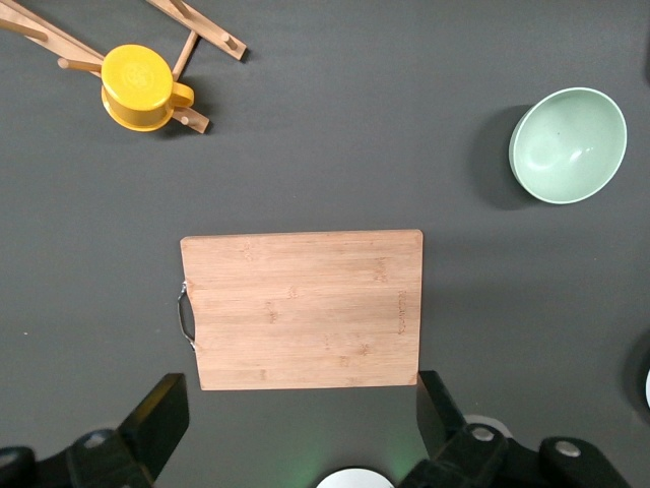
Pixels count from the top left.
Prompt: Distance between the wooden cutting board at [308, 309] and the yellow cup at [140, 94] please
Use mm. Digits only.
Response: 337

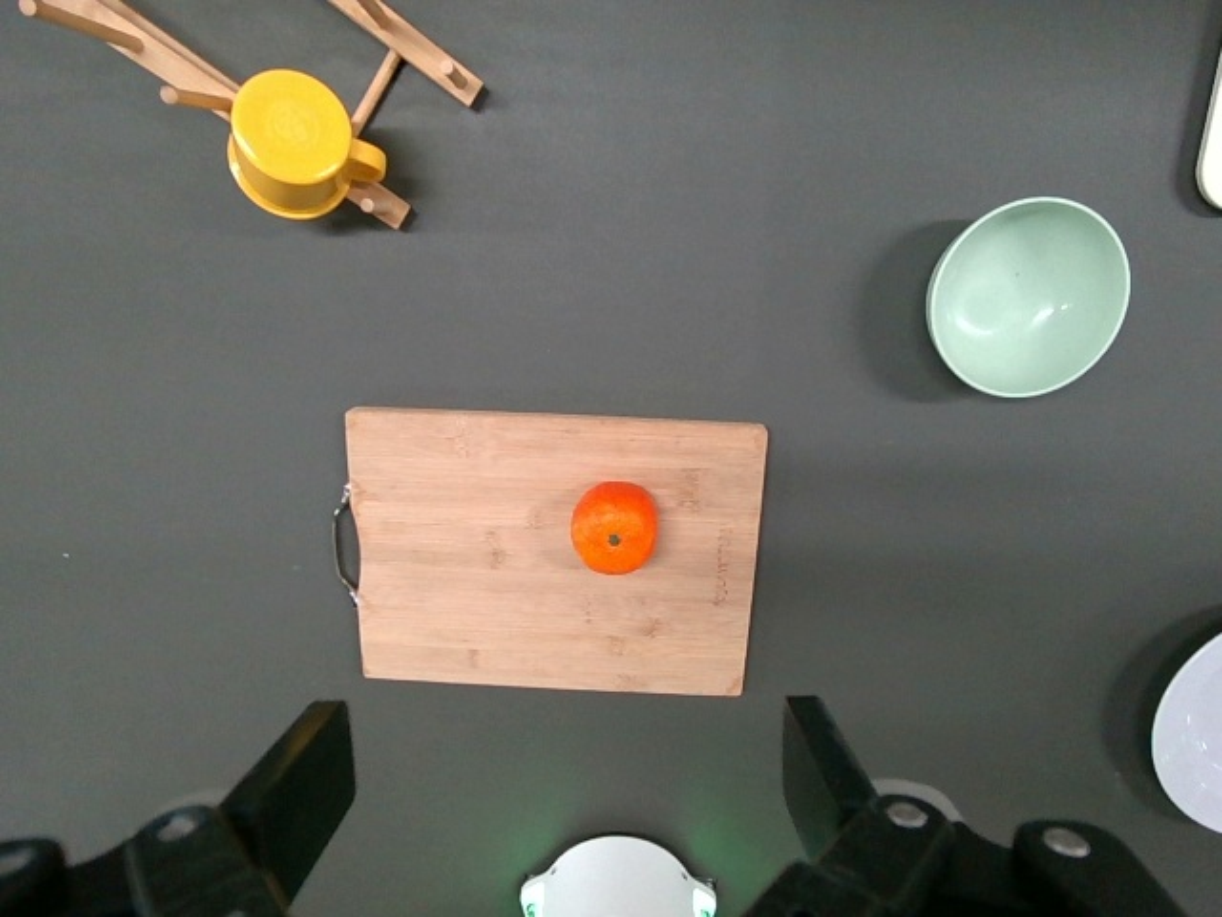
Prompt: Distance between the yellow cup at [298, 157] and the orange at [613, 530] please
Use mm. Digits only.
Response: 315

